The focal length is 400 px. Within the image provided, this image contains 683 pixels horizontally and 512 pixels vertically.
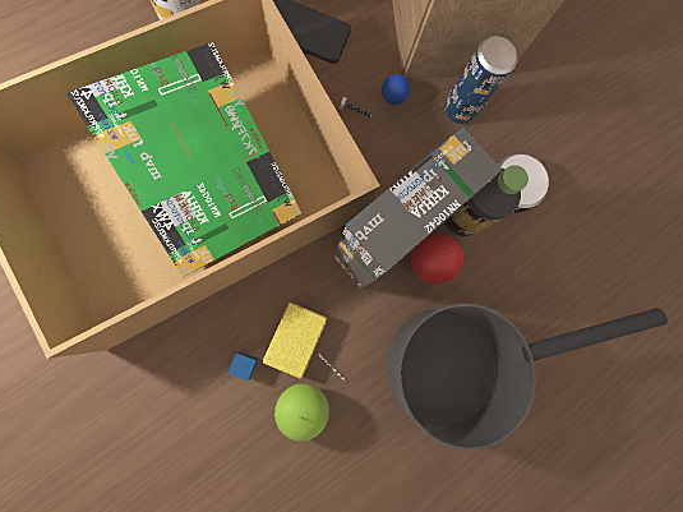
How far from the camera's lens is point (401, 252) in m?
0.380

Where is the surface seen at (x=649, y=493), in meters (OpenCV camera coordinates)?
(0.444, 0.342, 0.551)

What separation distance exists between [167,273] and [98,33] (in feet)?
1.236

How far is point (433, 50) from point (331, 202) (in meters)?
0.260

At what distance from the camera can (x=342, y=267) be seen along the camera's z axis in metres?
0.571

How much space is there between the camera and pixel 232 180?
1.597 feet

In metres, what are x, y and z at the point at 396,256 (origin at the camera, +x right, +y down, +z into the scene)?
(0.053, 0.000, 0.379)

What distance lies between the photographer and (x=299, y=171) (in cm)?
58.8

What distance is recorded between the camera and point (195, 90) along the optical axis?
1.533 feet

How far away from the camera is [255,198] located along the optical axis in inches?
19.60

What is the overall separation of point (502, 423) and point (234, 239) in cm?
40.4

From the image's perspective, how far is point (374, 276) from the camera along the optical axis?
438mm

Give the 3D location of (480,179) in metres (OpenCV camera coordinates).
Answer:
(0.141, -0.078, 0.399)

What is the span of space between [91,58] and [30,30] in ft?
0.730

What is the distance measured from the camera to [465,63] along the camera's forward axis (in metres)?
0.604

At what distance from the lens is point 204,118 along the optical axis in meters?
0.472

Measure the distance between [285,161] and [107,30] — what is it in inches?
12.96
